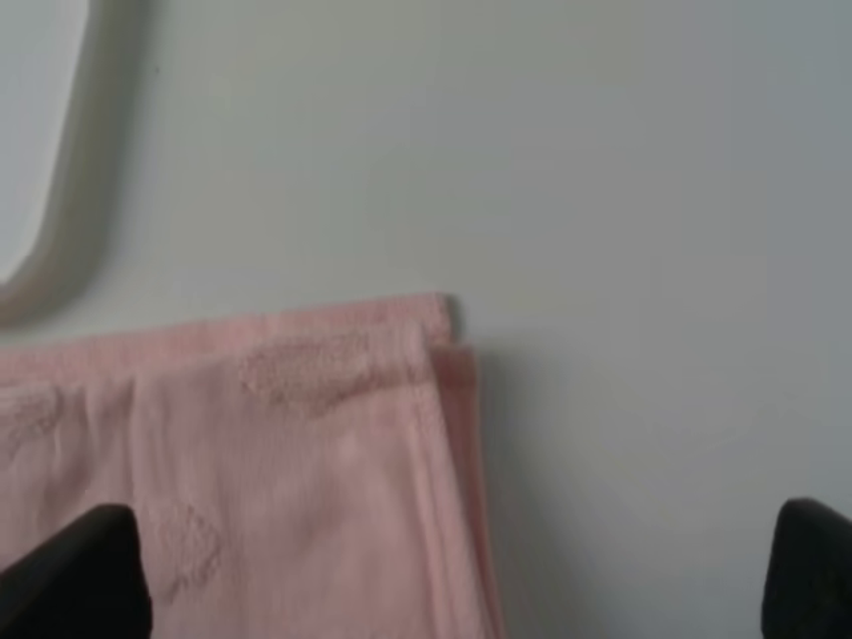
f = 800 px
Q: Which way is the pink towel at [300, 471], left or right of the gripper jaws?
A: For the pink towel at [300, 471], it's left.
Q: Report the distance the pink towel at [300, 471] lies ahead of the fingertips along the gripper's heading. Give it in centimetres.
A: Close to 9.0 centimetres.
